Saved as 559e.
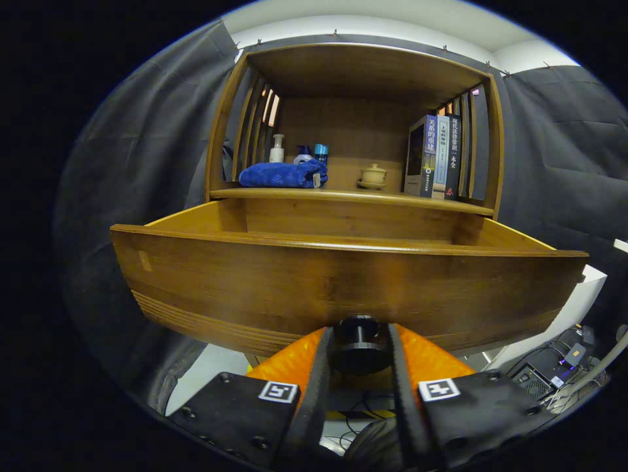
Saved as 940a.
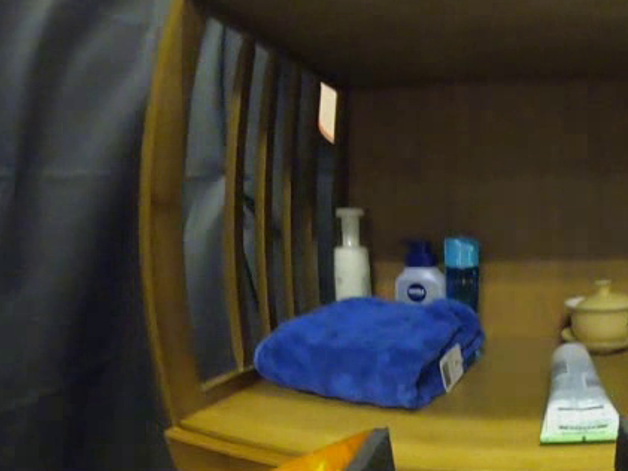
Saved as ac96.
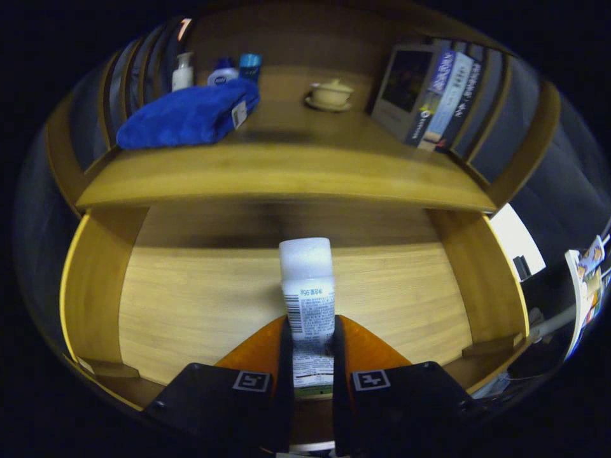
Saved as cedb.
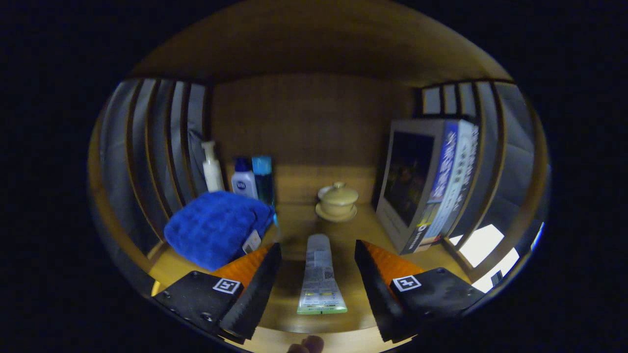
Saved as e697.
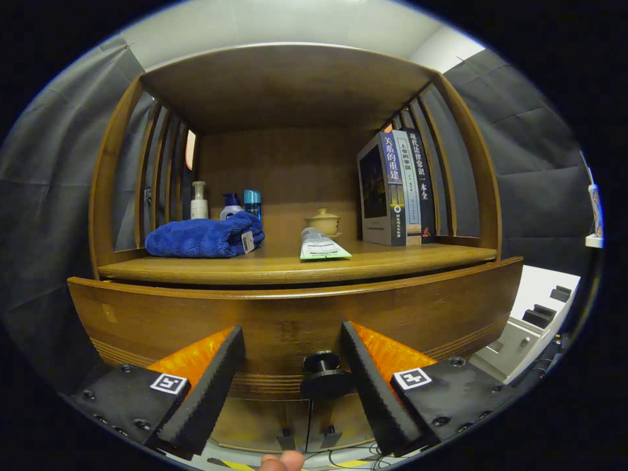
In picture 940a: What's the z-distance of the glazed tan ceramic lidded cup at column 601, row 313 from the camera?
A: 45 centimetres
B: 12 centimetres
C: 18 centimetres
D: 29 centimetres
A: 45 centimetres
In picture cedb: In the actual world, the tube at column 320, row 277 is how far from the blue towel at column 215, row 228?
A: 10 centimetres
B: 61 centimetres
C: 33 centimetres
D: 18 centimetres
D: 18 centimetres
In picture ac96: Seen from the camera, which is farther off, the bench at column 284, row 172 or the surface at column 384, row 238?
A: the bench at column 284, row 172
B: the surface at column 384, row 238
B: the surface at column 384, row 238
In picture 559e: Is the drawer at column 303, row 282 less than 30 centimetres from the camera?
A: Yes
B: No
A: Yes
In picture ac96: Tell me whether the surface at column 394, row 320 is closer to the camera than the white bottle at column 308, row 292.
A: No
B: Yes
A: No
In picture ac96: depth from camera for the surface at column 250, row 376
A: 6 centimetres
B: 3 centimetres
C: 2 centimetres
A: 6 centimetres
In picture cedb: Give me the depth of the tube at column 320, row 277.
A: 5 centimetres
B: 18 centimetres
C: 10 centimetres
B: 18 centimetres
